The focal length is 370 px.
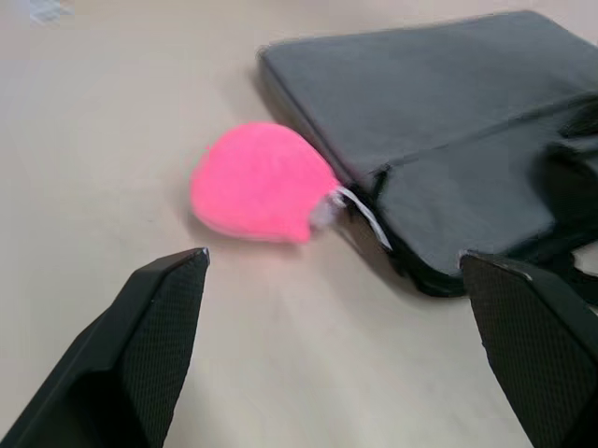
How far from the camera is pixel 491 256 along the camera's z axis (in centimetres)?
9.2

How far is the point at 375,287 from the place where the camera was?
229mm

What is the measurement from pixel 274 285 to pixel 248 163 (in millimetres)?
79

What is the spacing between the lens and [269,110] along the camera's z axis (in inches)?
13.25

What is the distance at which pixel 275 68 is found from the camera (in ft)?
1.089

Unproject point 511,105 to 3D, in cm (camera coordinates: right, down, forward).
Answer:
(17.6, -9.8, 30.3)

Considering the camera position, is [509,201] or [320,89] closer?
[509,201]

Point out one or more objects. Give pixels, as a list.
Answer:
- pink plush toy (261,181)

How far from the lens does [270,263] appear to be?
0.764ft

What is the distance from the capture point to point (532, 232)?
8.95 inches

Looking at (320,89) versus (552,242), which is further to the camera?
(320,89)

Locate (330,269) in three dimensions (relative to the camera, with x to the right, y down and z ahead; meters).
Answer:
(0.019, 0.029, 0.234)

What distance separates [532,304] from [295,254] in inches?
6.86

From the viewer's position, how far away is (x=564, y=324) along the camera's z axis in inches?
2.48

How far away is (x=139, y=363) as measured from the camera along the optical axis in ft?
0.203

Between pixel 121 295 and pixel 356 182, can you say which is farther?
pixel 356 182

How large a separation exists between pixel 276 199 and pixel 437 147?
12.7 cm
